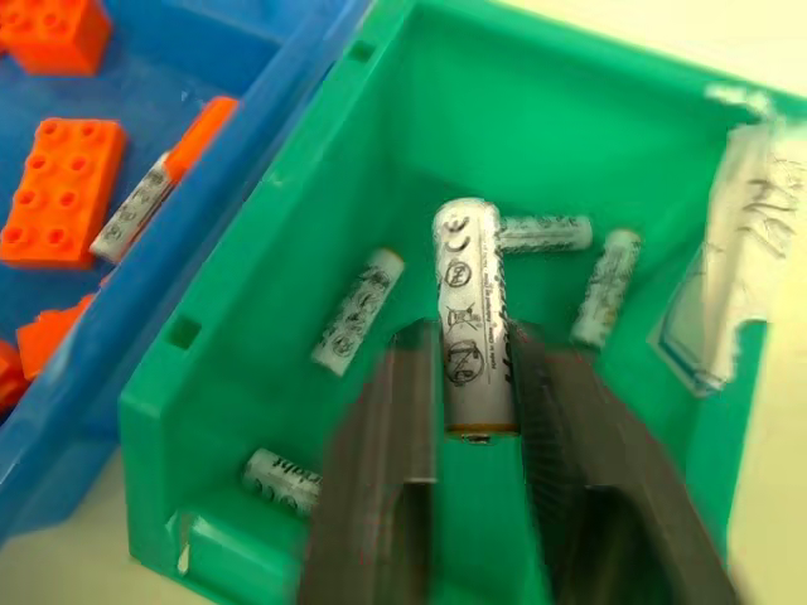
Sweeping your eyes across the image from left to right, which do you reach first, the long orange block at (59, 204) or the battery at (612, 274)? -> the long orange block
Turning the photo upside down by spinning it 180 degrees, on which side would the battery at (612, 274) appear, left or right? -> left
